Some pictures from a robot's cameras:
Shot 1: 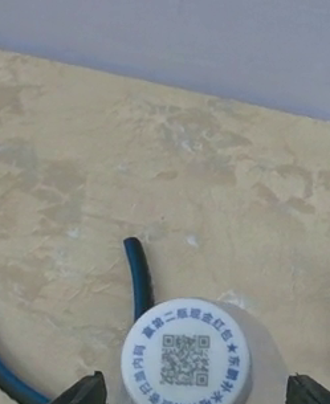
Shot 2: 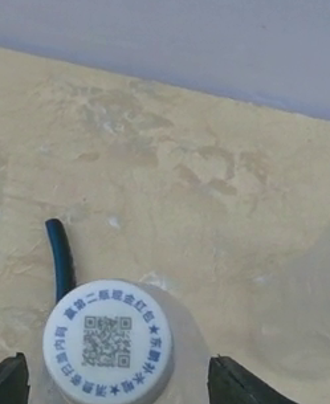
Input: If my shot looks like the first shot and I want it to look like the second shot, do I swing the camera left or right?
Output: right
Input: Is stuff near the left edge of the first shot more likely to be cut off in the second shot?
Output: yes
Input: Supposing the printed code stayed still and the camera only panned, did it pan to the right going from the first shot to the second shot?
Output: yes
